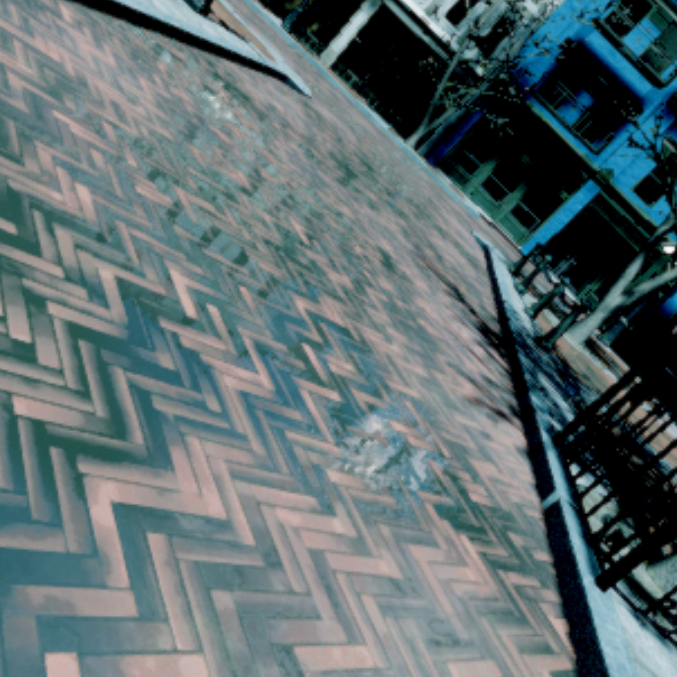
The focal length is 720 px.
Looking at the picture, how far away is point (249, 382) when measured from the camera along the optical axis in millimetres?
3119

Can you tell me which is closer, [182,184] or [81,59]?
[182,184]

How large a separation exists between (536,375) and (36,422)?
650cm

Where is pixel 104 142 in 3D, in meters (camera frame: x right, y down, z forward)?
(-1.32, -1.12, 4.04)

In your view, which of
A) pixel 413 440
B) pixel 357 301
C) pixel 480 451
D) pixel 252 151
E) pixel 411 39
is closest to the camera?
pixel 413 440

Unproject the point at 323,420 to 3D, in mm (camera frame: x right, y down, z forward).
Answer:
(-67, 378, 3371)

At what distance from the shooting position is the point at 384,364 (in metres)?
4.69

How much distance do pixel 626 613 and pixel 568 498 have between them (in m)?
0.98

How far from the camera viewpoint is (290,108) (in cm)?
1099

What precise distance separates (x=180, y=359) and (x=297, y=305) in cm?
154

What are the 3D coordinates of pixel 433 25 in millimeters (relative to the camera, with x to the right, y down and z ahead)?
(3481, -11424, 25819)

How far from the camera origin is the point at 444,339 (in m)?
6.55

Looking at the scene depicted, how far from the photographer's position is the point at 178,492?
7.29 ft

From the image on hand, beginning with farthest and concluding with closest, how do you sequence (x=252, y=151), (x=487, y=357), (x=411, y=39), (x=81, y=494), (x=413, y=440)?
(x=411, y=39) > (x=487, y=357) > (x=252, y=151) > (x=413, y=440) > (x=81, y=494)

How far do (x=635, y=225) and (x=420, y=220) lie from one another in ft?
56.1

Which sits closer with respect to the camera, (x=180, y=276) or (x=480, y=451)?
(x=180, y=276)

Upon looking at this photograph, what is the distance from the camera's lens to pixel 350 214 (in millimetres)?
7907

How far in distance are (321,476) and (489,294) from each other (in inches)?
349

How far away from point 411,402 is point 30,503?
2.98 metres

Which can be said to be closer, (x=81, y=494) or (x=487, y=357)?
(x=81, y=494)

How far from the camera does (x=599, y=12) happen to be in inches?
904

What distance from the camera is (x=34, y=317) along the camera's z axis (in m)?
2.36

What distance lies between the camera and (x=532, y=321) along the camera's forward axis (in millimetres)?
11423
